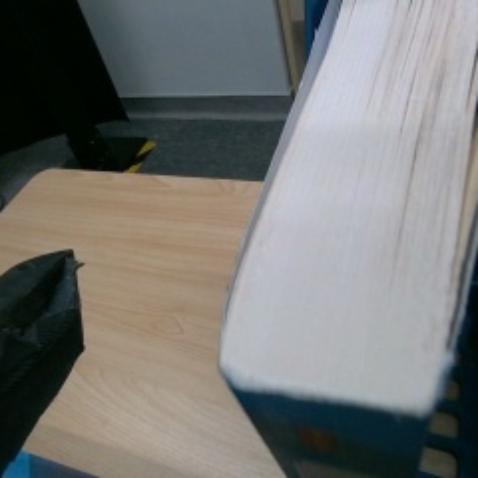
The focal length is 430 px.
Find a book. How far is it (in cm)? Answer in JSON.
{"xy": [349, 289], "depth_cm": 6.3}
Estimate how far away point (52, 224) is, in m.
0.500
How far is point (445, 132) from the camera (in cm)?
8.0
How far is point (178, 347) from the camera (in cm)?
35.3
